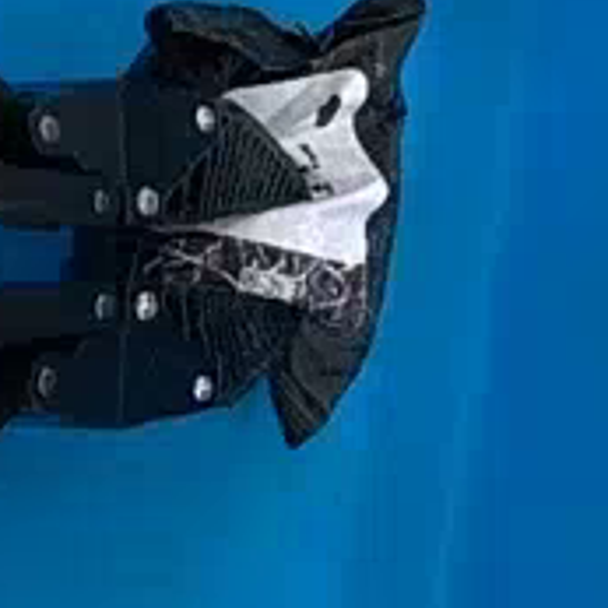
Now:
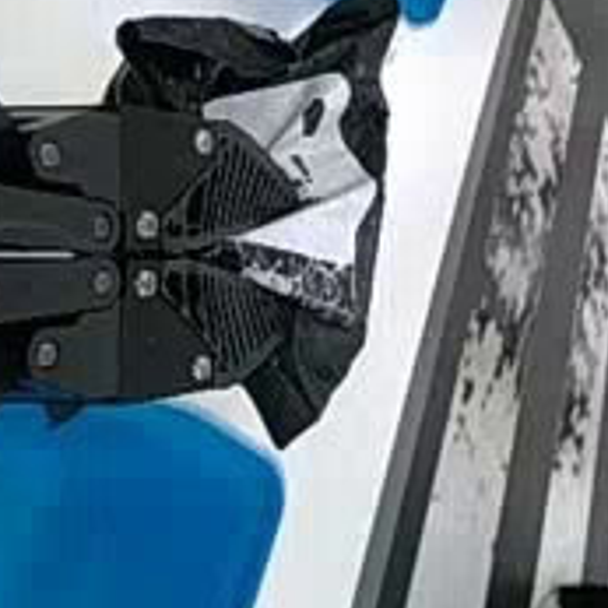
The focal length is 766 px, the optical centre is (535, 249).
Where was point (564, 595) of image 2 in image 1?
out of view
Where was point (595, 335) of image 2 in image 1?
out of view
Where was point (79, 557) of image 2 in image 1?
[499, 12]
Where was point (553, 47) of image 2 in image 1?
out of view
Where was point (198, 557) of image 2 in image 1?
out of view
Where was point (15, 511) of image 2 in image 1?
out of view
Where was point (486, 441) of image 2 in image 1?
out of view
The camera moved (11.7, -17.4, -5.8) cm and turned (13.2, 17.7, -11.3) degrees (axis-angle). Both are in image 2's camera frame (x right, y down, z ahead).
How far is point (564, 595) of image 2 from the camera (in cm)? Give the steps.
Match in image 1: out of view, so can't triangulate
Estimated depth ≈ 265.1 cm
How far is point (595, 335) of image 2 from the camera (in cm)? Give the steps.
Match in image 1: out of view, so can't triangulate
Estimated depth ≈ 325.6 cm
